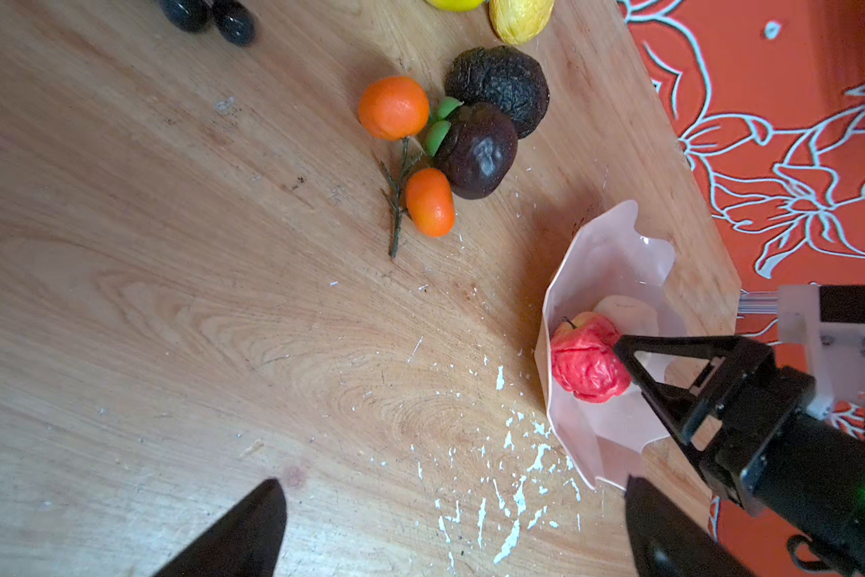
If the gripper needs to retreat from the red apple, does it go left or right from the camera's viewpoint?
Left
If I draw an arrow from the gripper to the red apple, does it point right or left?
Right
